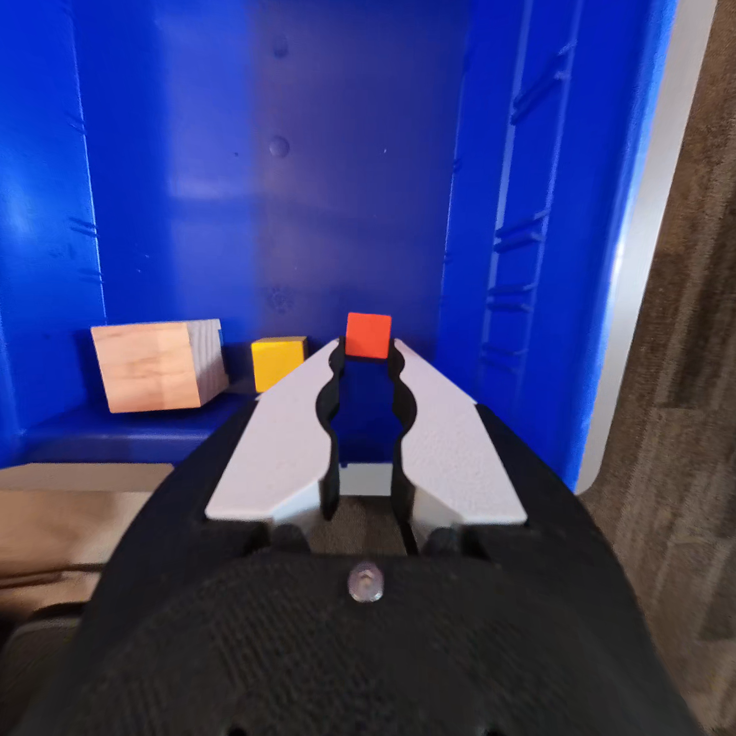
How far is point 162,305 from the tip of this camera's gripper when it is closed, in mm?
113

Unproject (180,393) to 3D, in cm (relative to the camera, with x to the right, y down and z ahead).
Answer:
(-8.4, 1.1, 13.8)

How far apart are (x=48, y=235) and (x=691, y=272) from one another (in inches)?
55.90

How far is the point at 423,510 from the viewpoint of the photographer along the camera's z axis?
70 millimetres

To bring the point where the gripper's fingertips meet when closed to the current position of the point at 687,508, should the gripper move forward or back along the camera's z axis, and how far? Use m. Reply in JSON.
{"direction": "forward", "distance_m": 0.995}

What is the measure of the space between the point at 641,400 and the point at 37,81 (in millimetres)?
1409

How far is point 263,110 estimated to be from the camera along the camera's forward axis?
153 millimetres

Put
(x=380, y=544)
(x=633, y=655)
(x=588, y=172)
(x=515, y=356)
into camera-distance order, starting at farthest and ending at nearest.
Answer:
(x=380, y=544) > (x=515, y=356) > (x=588, y=172) > (x=633, y=655)

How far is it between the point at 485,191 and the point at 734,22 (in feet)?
4.607

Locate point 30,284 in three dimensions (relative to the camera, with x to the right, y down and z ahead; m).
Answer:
(-0.139, -0.034, 0.127)

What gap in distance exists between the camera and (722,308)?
3.242 ft

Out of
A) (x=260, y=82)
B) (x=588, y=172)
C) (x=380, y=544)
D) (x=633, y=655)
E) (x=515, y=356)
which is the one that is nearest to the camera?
(x=633, y=655)

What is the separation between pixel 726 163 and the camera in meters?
0.889

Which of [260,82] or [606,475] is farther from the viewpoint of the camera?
[606,475]

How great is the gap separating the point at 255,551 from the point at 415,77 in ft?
0.695

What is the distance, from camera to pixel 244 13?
0.474 feet

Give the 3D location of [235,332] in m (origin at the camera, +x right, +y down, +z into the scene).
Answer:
(-0.074, -0.020, 0.172)

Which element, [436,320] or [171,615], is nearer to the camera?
[171,615]

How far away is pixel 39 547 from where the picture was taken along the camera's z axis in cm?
26.7

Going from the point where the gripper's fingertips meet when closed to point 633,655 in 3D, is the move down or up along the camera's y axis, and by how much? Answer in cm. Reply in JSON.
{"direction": "down", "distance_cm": 5.7}

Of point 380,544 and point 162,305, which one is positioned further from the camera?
point 380,544

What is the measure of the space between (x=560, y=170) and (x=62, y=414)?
0.725 feet

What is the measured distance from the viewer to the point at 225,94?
0.491ft

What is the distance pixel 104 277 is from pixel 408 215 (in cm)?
16.3

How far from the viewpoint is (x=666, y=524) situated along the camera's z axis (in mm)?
1153

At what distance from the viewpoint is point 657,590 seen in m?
1.215

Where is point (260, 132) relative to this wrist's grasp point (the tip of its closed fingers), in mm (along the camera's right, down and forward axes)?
(-54, -104, 2)
